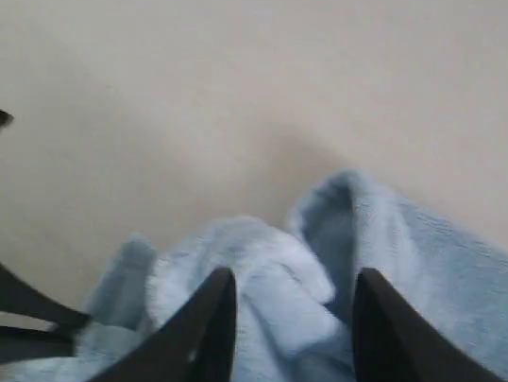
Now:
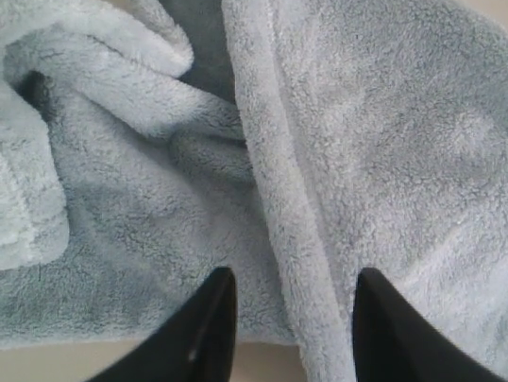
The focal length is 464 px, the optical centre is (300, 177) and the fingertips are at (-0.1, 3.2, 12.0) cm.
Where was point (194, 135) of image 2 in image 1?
[317, 356]
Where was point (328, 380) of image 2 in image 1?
out of view
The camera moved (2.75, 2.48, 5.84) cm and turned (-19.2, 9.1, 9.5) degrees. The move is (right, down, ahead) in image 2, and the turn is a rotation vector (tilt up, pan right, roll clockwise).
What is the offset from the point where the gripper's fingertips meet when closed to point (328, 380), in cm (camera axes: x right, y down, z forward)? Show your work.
Match in image 1: out of view, so can't triangulate
Estimated depth ~ 16.8 cm
Right of the camera = (x - centre x) * depth / focal length = (328 - 300) * 16.8 / 464 = 1.0 cm
Down from the camera = (y - centre y) * depth / focal length = (380 - 177) * 16.8 / 464 = 7.4 cm
From the fingertips = (right, down, depth) - fingertips = (1.0, 7.4, 16.8) - (-0.1, 3.2, 12.0) = (1.1, 4.2, 4.8) cm
Is that point where the fingertips would close? no
